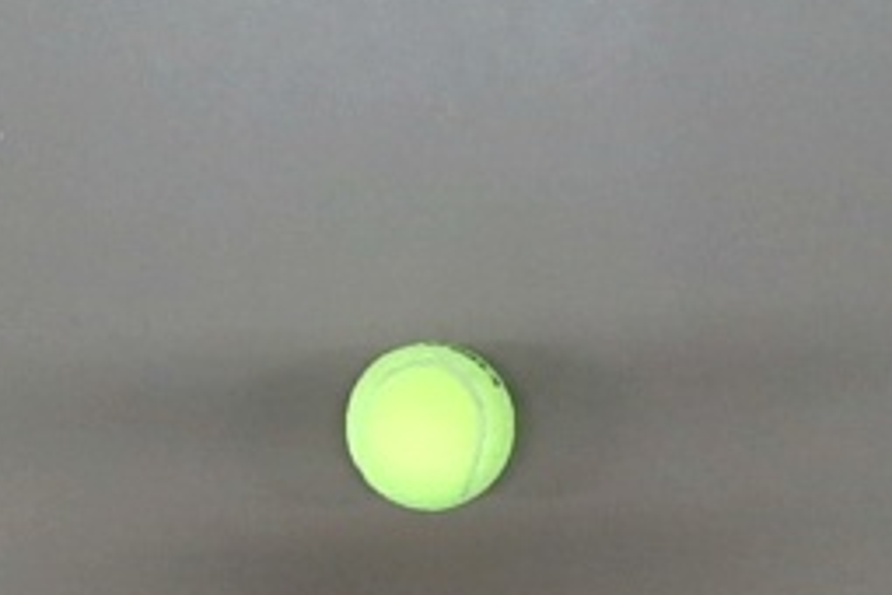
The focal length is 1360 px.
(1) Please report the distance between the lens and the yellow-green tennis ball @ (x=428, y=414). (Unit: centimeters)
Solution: That's 48.6 cm.
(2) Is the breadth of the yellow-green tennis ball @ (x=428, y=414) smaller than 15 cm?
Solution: yep
